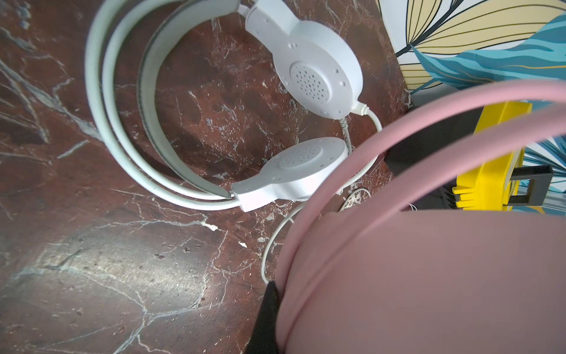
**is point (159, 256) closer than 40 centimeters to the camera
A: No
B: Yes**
B

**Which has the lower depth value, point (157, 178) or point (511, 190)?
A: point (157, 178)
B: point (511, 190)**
A

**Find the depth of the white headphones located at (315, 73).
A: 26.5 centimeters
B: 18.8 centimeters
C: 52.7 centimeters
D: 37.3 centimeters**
B

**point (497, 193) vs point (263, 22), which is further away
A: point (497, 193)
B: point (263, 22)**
A

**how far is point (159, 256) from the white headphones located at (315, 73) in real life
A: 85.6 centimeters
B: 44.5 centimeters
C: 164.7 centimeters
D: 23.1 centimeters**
D

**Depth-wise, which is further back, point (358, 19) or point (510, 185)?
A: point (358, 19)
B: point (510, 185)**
B

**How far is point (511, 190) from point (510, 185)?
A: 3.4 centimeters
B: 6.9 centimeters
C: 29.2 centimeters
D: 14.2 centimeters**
A

